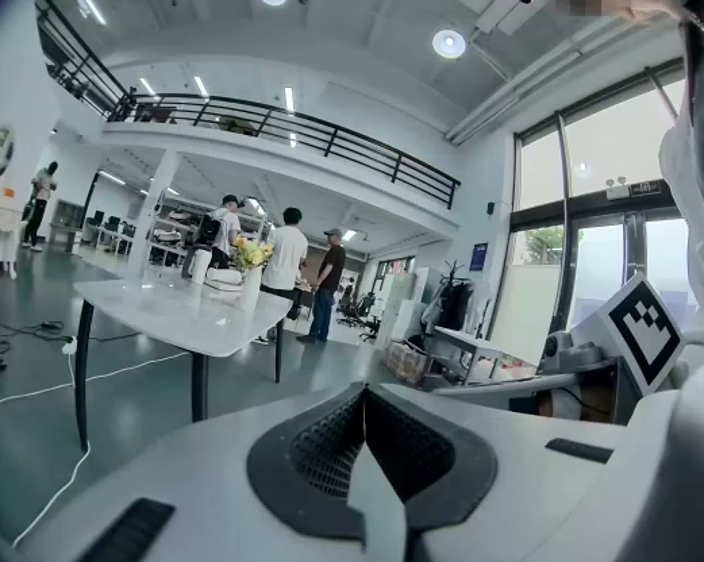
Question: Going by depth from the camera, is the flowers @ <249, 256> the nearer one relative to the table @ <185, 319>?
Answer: no

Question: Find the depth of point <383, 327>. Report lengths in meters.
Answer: 4.673 meters

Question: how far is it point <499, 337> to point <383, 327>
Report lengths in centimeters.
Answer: 259.6 centimeters

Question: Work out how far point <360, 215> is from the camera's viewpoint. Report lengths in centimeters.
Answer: 468.8 centimeters

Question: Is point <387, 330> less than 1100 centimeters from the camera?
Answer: yes

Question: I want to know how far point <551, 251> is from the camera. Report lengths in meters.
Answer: 2.078 meters

